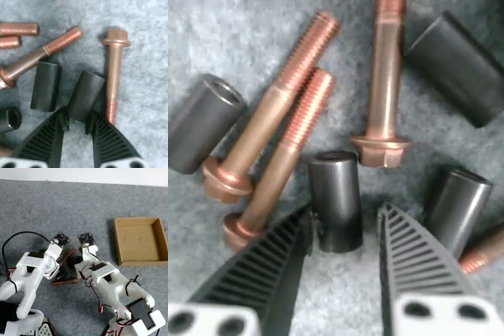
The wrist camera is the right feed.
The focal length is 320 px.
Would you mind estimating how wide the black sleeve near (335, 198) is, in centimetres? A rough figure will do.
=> 2 centimetres
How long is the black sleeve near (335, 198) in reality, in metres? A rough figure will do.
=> 0.04 metres
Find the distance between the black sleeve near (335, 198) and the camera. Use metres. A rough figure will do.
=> 0.12 metres
